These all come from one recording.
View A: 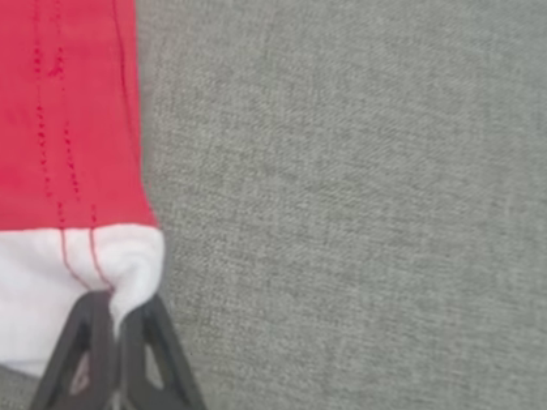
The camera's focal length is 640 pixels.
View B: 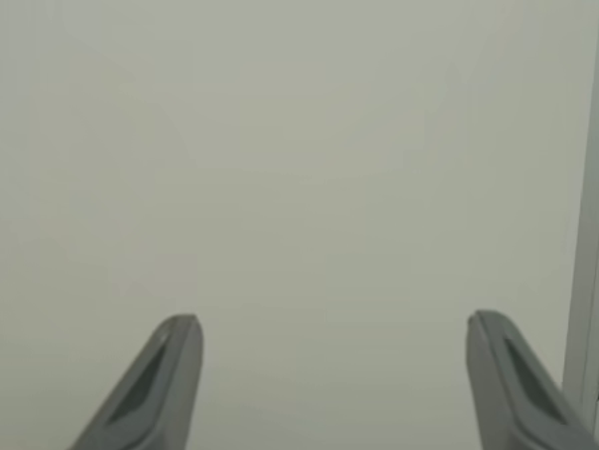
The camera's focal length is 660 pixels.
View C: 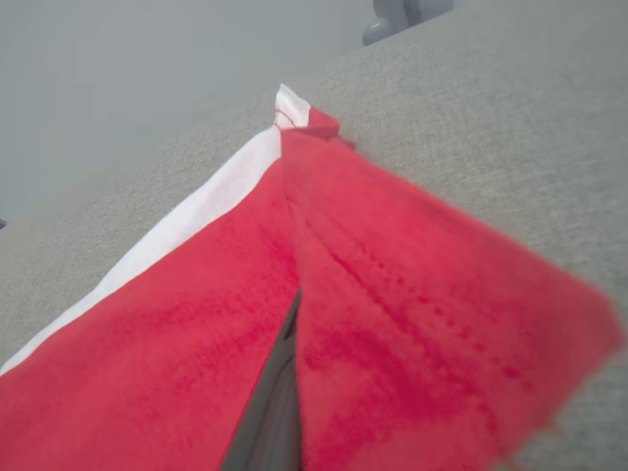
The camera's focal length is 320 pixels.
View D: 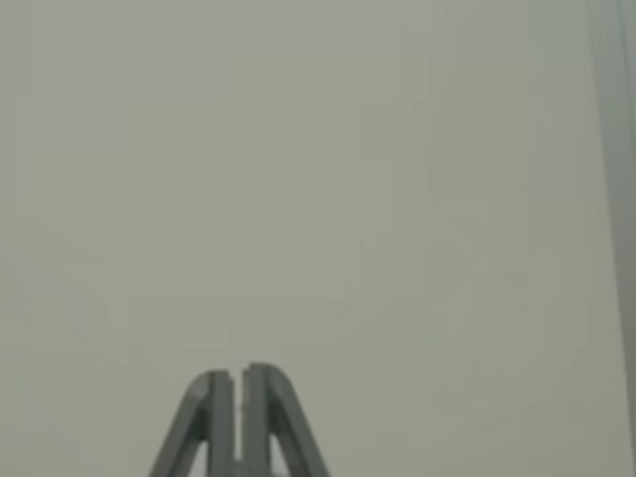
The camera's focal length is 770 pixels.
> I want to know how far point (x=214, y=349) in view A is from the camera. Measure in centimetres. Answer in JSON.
{"answer_cm": 13.0}
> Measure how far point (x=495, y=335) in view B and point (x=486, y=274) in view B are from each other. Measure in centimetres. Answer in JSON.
{"answer_cm": 51.7}
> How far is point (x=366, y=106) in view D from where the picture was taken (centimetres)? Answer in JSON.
{"answer_cm": 57.1}
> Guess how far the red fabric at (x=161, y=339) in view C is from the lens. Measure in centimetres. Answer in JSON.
{"answer_cm": 11.1}
